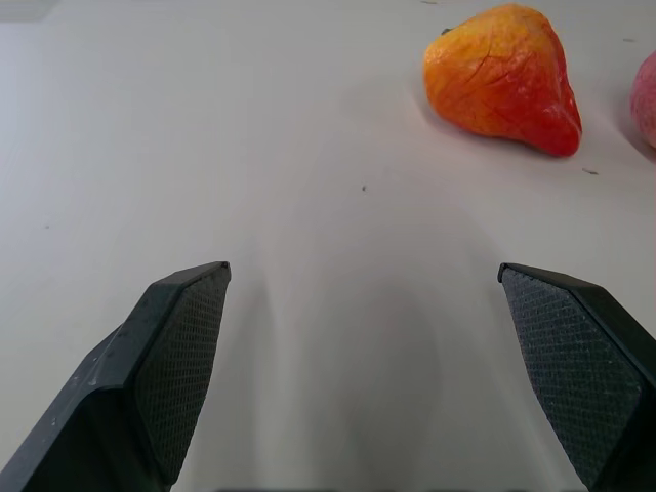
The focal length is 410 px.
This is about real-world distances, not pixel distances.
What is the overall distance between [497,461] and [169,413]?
0.071 meters

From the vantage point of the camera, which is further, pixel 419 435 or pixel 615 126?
pixel 615 126

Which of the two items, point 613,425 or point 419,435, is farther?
point 419,435

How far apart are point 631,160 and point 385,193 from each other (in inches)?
4.09

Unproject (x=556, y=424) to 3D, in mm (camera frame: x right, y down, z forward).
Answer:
(44, 34, 78)

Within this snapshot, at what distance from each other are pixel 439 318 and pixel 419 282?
0.014 meters

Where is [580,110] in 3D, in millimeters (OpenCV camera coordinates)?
(119, -65, 188)

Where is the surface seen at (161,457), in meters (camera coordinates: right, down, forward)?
(-0.027, 0.034, 0.065)

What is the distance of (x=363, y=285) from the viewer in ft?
0.422

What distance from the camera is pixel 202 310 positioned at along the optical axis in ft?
0.283

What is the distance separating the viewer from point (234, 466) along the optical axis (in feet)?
0.316

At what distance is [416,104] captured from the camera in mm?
195

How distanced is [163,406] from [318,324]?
60mm

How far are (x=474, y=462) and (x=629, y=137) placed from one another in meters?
0.161

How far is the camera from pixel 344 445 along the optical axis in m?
0.100

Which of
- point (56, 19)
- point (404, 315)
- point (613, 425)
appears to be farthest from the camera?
point (56, 19)

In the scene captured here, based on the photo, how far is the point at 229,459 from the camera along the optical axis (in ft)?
0.319

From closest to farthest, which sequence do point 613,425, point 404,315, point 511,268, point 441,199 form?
point 613,425
point 511,268
point 404,315
point 441,199

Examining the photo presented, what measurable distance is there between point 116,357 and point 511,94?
15.8 centimetres

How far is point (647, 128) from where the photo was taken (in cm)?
16.1

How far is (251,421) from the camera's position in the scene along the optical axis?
10.3 centimetres

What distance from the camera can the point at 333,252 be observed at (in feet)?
0.452

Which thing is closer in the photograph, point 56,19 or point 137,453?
point 137,453
